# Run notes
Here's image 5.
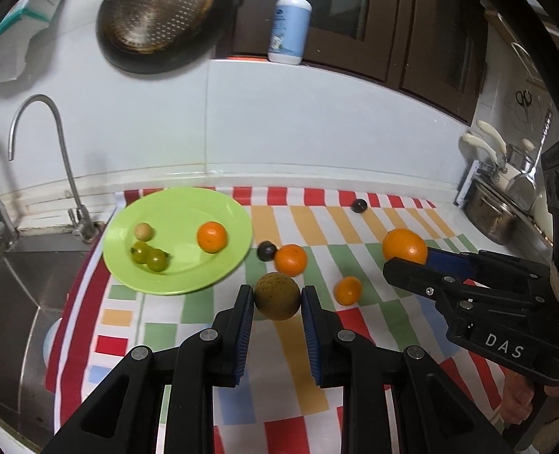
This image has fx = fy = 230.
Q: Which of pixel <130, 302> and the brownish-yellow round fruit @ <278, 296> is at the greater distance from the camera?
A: pixel <130, 302>
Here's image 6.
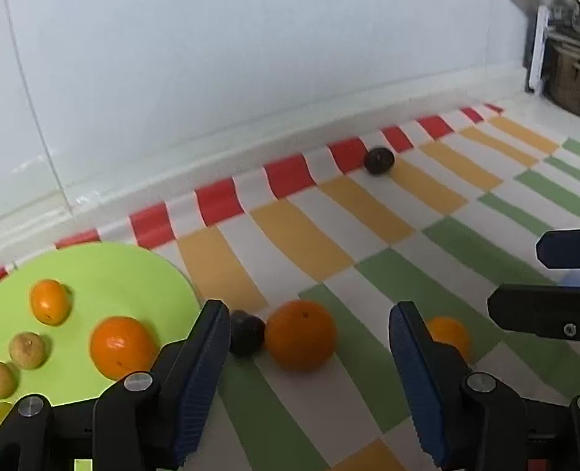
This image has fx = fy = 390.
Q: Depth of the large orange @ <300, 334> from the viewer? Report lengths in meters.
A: 0.200m
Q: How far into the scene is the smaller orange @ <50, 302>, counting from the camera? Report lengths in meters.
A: 0.232m
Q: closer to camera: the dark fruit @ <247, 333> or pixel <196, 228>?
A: the dark fruit @ <247, 333>
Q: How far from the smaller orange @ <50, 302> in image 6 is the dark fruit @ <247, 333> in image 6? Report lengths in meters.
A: 0.146m
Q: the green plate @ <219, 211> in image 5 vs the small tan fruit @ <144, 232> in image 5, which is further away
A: the green plate
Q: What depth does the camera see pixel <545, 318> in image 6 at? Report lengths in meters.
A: 0.108m
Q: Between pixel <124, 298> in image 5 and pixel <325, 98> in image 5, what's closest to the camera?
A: pixel <124, 298> in image 5
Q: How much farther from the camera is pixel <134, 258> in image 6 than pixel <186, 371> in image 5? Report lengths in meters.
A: 0.216m
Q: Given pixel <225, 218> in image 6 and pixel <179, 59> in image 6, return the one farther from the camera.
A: pixel <225, 218> in image 6
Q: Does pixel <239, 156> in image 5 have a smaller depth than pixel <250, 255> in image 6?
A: no
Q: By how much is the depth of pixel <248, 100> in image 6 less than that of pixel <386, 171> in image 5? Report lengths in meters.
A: 0.141m
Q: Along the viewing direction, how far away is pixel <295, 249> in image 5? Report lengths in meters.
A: 0.281m
